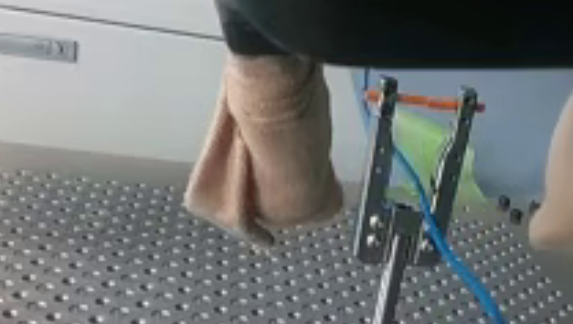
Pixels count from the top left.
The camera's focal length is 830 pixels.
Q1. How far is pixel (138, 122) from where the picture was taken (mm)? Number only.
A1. 1104

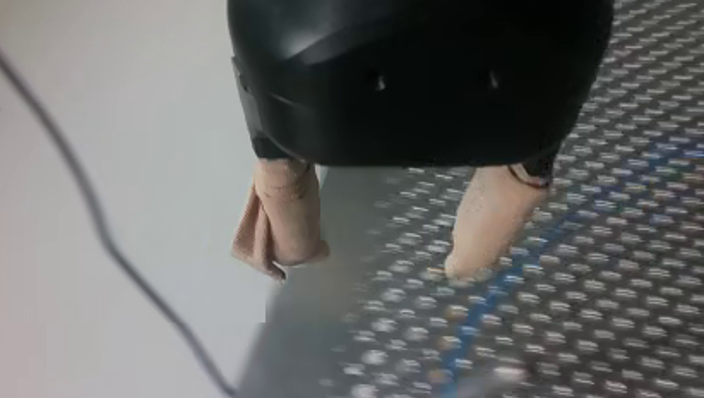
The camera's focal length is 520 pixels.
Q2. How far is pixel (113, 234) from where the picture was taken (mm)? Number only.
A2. 341

